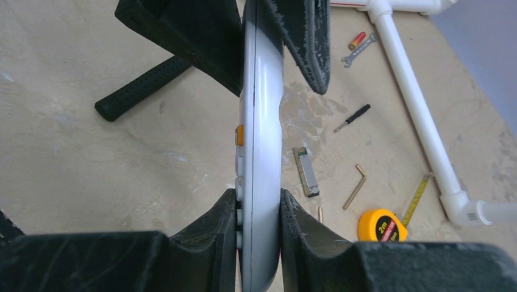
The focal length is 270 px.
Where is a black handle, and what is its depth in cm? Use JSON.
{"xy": [143, 88], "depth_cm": 23.5}
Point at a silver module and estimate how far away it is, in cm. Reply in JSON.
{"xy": [305, 170], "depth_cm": 29.7}
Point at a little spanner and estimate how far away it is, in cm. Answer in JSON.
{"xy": [358, 52], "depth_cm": 40.2}
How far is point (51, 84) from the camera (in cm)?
21.8
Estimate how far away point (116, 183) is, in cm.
22.2
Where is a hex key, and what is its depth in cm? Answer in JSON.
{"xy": [356, 188], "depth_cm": 33.2}
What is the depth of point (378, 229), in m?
0.308
